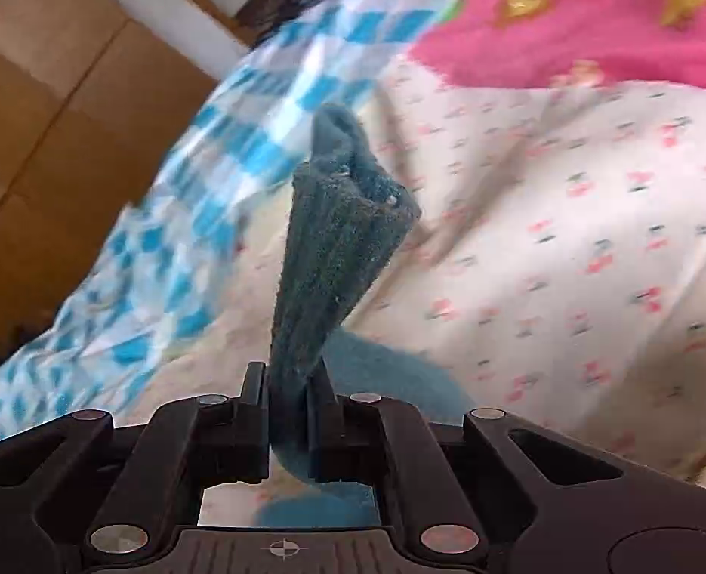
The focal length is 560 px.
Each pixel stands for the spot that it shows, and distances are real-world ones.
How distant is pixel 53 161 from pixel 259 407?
84.23 inches

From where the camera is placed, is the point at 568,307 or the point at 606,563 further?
the point at 568,307

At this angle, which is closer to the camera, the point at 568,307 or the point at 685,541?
the point at 685,541

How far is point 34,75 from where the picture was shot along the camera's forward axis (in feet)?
5.620

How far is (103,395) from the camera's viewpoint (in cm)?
65.6

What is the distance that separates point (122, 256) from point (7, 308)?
1.446m

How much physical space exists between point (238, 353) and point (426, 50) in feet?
1.118

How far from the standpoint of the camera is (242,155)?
68.7 cm

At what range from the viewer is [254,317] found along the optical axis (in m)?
0.503

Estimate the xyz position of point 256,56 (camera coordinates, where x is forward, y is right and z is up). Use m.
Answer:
(1.016, -0.182, 0.446)

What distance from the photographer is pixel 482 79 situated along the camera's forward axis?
43.8 cm

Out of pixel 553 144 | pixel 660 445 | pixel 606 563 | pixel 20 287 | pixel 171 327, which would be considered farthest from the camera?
pixel 20 287

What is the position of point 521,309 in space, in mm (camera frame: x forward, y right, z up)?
(296, 91, -13)

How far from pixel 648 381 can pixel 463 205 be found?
17.6 cm

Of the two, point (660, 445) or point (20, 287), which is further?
point (20, 287)

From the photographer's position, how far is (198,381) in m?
0.537

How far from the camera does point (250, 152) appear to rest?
2.182 feet

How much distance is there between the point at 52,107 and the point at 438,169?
1.896m

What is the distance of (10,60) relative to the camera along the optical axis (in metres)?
1.646

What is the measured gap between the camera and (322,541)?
0.195 ft

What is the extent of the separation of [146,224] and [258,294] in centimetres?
47.6

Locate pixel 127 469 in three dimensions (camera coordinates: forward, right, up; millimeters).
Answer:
(71, -30, -26)

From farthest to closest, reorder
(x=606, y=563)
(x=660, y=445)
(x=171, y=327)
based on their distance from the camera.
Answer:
(x=171, y=327)
(x=660, y=445)
(x=606, y=563)
